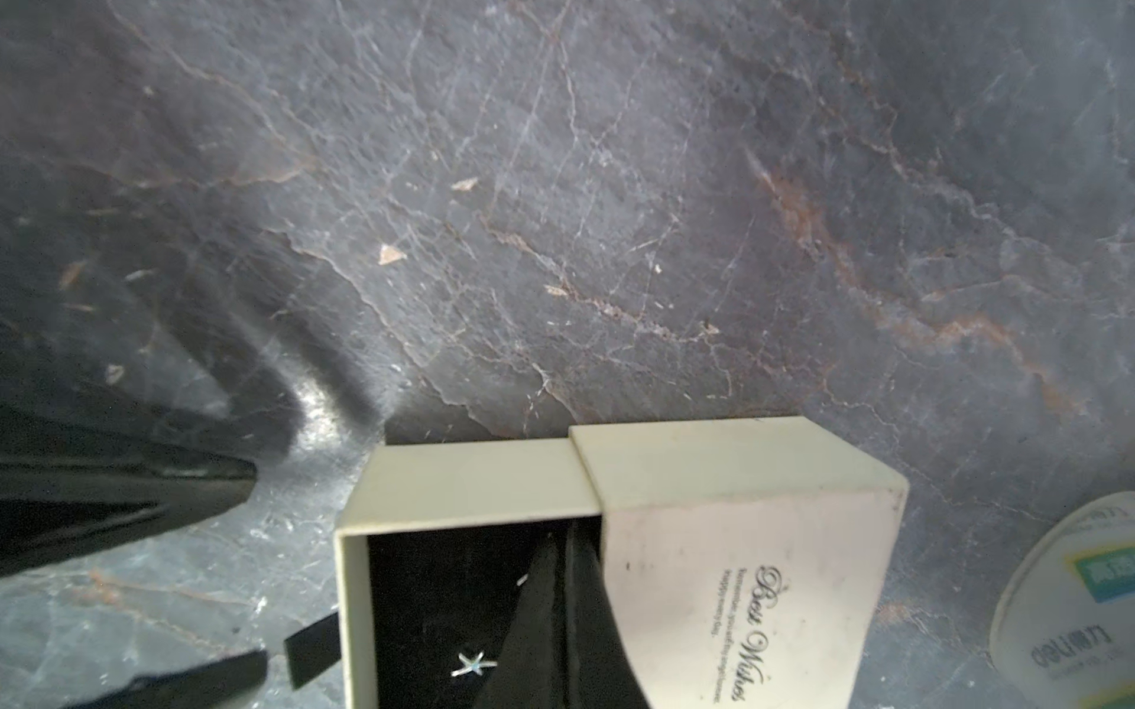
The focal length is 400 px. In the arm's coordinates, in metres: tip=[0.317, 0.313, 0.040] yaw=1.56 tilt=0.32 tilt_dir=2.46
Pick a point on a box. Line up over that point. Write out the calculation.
Box: at (751, 515)
Where the gripper would land: (542, 500)
Gap right in the image ≈ 0.042 m
Gap up in the image ≈ 0.015 m (measured in the arm's xy plane; from this camera angle, the point appears below the landing spot)
Image right, in the arm's axes = (cos(yaw), sin(yaw)) = (cos(1.56), sin(1.56)) = (0.011, 1.000)
Image up, in the arm's axes = (-sin(yaw), cos(yaw)) = (-1.000, 0.011)
Move = gap right * image right + gap up * image up = 0.042 * (0.011, 1.000) + 0.015 * (-1.000, 0.011) = (-0.015, 0.042) m
Target = tip + move = (0.317, 0.313) + (-0.015, 0.042) = (0.302, 0.355) m
Length of the move = sqrt((-0.015)^2 + 0.042^2) = 0.045 m
Lined up before the move (within 0.02 m)? 0.045 >= 0.02, so no
